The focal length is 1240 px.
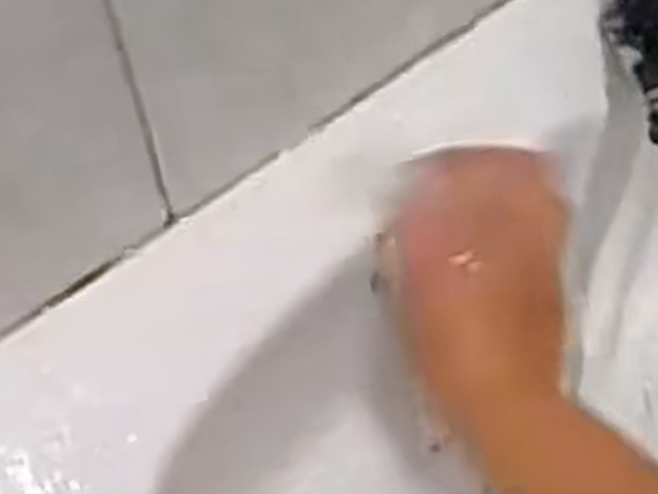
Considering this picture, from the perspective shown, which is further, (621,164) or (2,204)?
(621,164)

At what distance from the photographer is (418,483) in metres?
0.617

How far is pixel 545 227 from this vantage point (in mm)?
517

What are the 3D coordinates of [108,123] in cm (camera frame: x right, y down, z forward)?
(-8.1, -4.5, 48.6)

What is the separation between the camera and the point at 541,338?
0.494 metres

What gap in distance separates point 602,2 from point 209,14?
0.216m

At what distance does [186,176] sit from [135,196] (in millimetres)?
24

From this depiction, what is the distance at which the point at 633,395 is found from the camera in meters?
0.621

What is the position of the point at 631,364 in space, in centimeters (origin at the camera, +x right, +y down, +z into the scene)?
(15.5, 5.9, 62.2)

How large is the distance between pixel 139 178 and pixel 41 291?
0.213ft

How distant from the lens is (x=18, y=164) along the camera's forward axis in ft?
1.561

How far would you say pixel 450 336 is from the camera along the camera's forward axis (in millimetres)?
487

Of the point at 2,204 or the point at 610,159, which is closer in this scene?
the point at 2,204

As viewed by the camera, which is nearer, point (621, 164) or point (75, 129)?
point (75, 129)

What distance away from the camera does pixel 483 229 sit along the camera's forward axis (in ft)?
1.651

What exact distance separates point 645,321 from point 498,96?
137 mm

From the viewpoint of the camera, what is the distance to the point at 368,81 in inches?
22.50

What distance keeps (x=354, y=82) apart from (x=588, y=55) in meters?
0.115

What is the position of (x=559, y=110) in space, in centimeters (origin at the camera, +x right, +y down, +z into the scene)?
(10.9, -6.4, 58.4)

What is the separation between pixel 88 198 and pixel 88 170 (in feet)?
0.053

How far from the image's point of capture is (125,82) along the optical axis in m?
0.475
